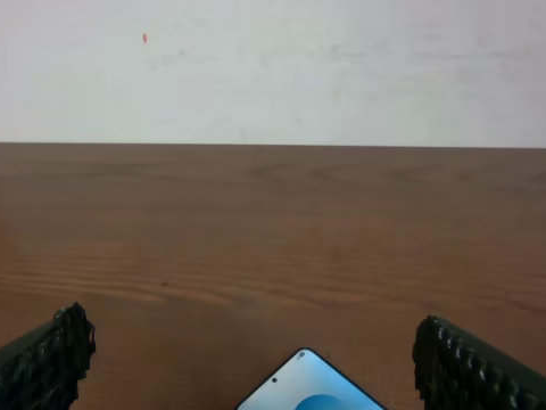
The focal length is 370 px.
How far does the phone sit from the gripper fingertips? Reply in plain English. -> The distance separating the phone from the fingertips is 178mm.
